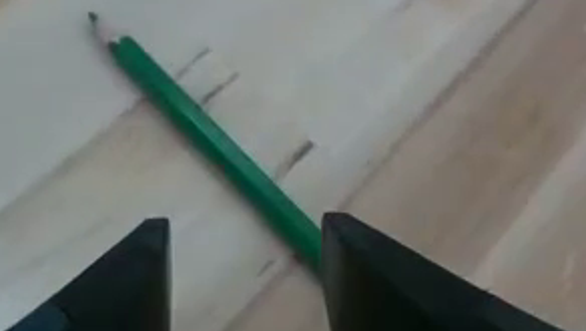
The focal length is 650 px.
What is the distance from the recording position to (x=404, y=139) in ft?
0.595

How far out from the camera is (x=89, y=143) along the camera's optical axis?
6.06 inches

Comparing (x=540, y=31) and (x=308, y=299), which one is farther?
(x=540, y=31)

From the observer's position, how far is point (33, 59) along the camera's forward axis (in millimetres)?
158

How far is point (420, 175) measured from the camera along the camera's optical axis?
7.02 inches

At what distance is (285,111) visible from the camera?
0.174m

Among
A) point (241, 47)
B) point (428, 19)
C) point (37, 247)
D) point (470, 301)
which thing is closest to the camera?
point (470, 301)

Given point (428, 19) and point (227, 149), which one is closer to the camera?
point (227, 149)

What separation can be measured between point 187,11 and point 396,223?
7.9 cm

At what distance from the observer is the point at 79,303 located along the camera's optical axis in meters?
0.071

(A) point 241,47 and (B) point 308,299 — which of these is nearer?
(B) point 308,299

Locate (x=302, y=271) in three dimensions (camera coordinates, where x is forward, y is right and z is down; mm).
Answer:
(159, 1, 25)

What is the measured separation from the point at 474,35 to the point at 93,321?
0.538ft

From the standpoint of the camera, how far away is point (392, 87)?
0.612 ft

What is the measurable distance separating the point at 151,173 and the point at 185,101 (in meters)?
0.021

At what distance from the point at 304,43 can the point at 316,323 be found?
0.251 ft

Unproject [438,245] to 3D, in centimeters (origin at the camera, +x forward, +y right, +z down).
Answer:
(17.2, 3.5, 2.0)

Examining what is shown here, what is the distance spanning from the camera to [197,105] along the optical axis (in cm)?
16.4

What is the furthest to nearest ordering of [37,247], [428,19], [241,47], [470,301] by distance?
1. [428,19]
2. [241,47]
3. [37,247]
4. [470,301]

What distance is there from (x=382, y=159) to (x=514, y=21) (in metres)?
0.069

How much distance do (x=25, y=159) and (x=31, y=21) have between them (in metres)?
0.040

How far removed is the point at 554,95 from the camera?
202 mm

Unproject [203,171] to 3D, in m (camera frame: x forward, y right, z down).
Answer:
(0.160, -0.023, 0.001)
